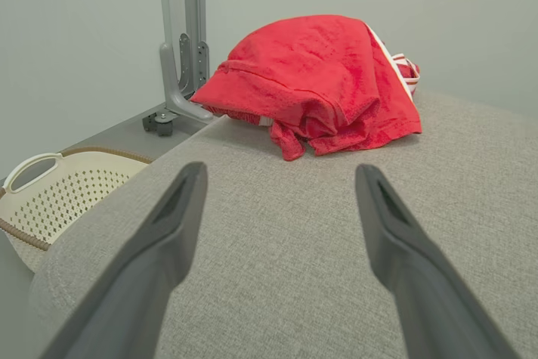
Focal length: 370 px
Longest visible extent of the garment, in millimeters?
222
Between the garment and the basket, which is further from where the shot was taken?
basket
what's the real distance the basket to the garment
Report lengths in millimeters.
578
